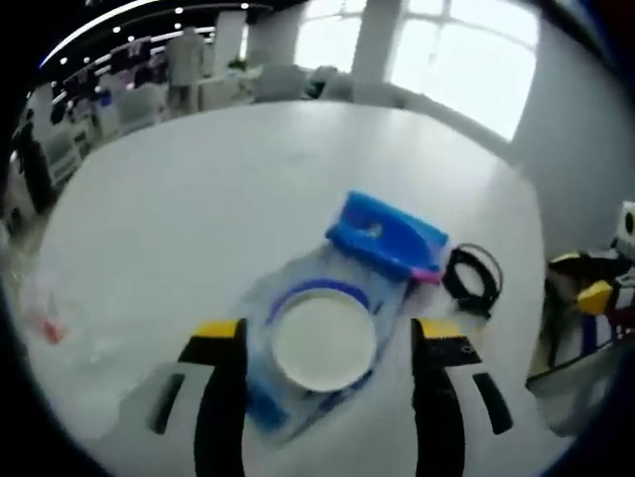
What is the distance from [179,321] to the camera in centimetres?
15.4

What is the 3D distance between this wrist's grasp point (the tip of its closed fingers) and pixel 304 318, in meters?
0.03

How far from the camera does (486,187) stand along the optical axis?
0.55m

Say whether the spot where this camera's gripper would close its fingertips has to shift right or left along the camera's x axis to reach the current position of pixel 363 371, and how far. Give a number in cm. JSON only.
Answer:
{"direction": "right", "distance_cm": 2.1}

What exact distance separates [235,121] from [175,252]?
1.761ft

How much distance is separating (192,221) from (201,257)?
0.07 metres

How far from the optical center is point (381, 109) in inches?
44.82

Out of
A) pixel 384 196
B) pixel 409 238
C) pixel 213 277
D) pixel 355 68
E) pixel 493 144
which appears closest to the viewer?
pixel 213 277

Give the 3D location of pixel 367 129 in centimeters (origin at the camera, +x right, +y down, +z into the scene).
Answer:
(14.8, -36.8, 67.9)

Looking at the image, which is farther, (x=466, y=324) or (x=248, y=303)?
(x=466, y=324)

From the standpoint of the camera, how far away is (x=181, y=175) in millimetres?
320

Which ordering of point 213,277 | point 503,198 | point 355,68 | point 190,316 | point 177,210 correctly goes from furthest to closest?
point 355,68, point 503,198, point 177,210, point 213,277, point 190,316

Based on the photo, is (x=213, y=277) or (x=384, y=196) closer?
(x=213, y=277)

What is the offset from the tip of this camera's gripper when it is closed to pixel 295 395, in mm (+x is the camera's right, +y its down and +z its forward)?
(-21, 73, 1)

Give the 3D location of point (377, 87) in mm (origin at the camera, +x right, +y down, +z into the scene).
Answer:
(365, -1024, 1205)

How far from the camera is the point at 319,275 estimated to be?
210 millimetres

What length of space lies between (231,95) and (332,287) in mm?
2887

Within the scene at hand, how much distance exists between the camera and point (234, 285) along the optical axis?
7.73 inches

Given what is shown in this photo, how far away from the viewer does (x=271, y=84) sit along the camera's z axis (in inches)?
62.21

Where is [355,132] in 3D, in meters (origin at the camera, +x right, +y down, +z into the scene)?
(0.096, -0.324, 0.623)

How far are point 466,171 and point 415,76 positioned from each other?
203.8 centimetres

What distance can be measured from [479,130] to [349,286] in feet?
7.38

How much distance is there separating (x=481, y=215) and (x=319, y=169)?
1.268 feet

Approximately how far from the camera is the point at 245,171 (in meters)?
0.35

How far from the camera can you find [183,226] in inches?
9.34

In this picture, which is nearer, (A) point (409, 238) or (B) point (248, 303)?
(B) point (248, 303)

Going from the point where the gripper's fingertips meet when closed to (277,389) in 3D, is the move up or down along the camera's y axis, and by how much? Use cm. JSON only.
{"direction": "down", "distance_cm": 6.8}
